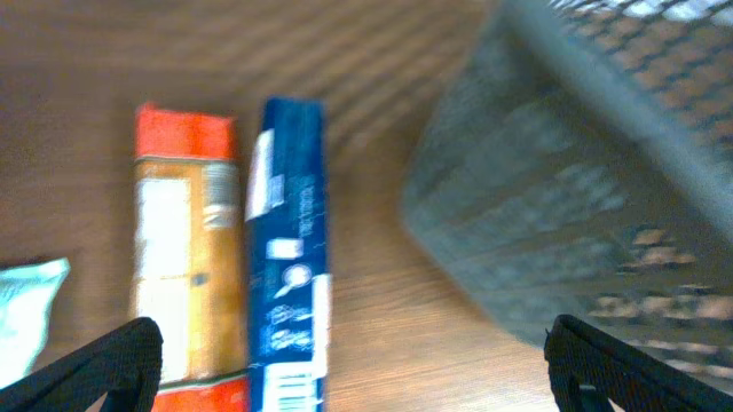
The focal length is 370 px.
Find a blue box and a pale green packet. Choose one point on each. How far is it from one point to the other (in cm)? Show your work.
Blue box: pixel (286, 196), depth ≈ 29.9 cm
Pale green packet: pixel (29, 282), depth ≈ 27.9 cm
Gap across the image ≈ 20.2 cm
Depth gap = 29.9 - 27.9 = 2.0 cm
Distance = √(gap across the image² + depth gap²) = √(20.2² + 2.0²) = 20.3 cm
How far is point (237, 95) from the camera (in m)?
0.395
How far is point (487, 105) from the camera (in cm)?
19.0
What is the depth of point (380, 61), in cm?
45.9
